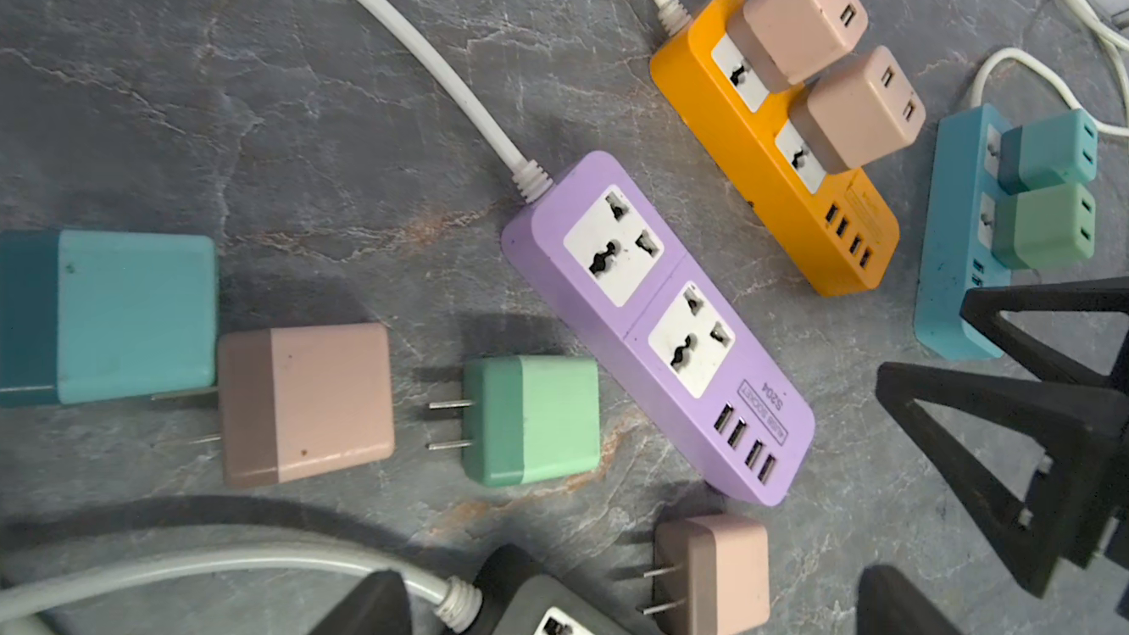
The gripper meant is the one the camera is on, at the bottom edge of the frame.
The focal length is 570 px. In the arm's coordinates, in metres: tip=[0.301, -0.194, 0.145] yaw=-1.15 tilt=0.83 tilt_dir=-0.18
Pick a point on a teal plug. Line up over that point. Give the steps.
Teal plug: pixel (99, 299)
Spot straight below the gripper: (419, 493)
Error right in the picture: about -0.090 m
Error up in the picture: about 0.054 m
Picture right, in the arm's axes = (cos(yaw), sin(yaw)) = (cos(-1.15), sin(-1.15)) = (0.408, -0.913)
Picture up, in the arm's axes = (-sin(yaw), cos(yaw)) = (0.913, 0.408)
Move = error right * picture right + error up * picture up = -0.090 * (0.408, -0.913) + 0.054 * (0.913, 0.408) = (0.013, 0.104) m
Goal = tip + move = (0.301, -0.194) + (0.013, 0.104) = (0.314, -0.090) m
Length of the move = sqrt(0.013^2 + 0.104^2) = 0.105 m
Lined up already (within 0.02 m)? 0.105 >= 0.02, so no
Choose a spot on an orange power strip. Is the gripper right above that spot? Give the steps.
Orange power strip: pixel (834, 225)
Spot straight below the gripper: (419, 493)
Error right in the picture: about 0.189 m
Error up in the picture: about 0.111 m
Picture right, in the arm's axes = (cos(yaw), sin(yaw)) = (cos(-1.15), sin(-1.15)) = (0.408, -0.913)
Picture up, in the arm's axes = (-sin(yaw), cos(yaw)) = (0.913, 0.408)
Move = error right * picture right + error up * picture up = 0.189 * (0.408, -0.913) + 0.111 * (0.913, 0.408) = (0.178, -0.127) m
Goal = tip + move = (0.301, -0.194) + (0.178, -0.127) = (0.479, -0.321) m
Length of the move = sqrt(0.178^2 + (-0.127)^2) = 0.219 m
Lined up (within 0.02 m)? 0.219 >= 0.02, so no
